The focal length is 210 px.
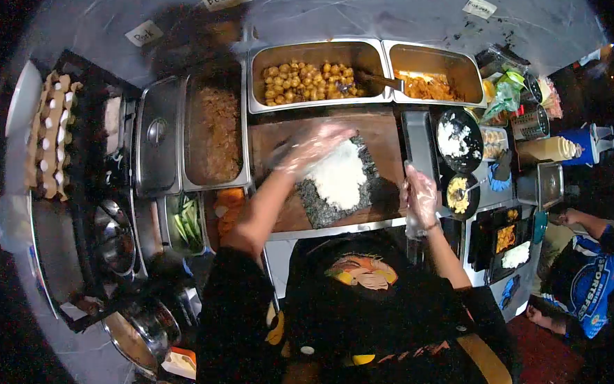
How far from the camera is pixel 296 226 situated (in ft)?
1.729

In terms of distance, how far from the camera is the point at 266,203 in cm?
36.3

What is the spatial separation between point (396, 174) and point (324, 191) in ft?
0.641

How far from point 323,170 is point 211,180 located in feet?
0.998

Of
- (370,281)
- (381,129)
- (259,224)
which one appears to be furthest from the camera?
(381,129)

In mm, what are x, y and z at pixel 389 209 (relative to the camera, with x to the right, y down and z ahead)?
(213, 47, 524)

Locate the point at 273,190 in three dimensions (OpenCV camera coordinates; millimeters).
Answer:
(-57, -2, 368)

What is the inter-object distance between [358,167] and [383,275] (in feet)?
0.967

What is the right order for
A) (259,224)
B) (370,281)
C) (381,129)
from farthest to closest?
(381,129) > (259,224) > (370,281)

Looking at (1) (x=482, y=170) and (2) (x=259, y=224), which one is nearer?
(2) (x=259, y=224)

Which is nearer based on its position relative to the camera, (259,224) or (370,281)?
(370,281)

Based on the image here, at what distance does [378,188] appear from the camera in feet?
1.714

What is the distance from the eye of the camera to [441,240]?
1.178 ft

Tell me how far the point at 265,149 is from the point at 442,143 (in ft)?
1.675

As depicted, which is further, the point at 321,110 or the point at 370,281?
the point at 321,110

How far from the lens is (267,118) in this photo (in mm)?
529

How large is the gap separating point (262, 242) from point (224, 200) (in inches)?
9.67

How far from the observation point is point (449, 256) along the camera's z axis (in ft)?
1.129

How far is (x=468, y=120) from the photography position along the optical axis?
0.499m

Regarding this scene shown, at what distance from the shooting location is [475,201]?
0.531m

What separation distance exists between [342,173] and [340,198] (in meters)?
0.063

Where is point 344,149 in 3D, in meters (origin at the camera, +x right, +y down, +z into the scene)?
(0.095, -0.107, 0.525)

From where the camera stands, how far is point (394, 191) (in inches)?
20.49
